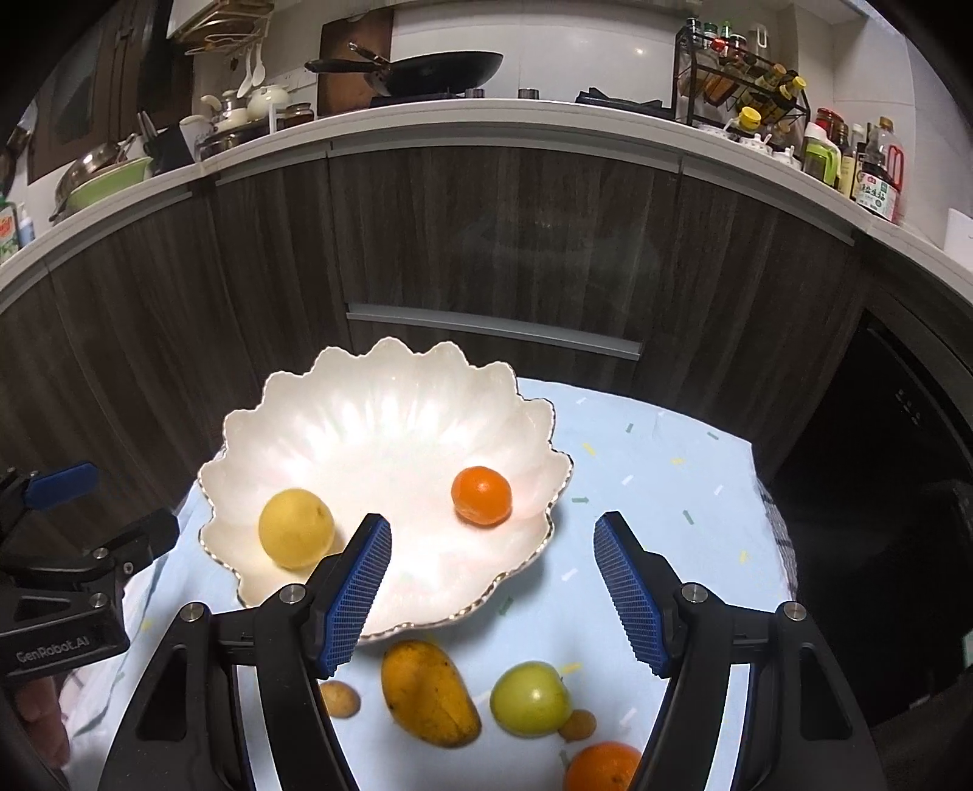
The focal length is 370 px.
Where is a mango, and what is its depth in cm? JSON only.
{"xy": [430, 693], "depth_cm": 16.6}
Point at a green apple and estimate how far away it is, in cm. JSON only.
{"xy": [531, 700], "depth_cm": 15.7}
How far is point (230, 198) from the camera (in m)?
0.568
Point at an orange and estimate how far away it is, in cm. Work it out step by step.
Location: (482, 495)
Endpoints: (477, 466), (486, 528)
Apparent span = sqrt((486 - 477)^2 + (528 - 466)^2) = 63 px
True span: about 4.7 cm
Distance from the camera = focal length * true span / apparent span = 370 * 4.7 / 63 = 27.6 cm
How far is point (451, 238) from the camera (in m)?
0.574
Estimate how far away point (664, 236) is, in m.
0.486
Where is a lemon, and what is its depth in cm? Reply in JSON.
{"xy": [296, 528], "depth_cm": 21.5}
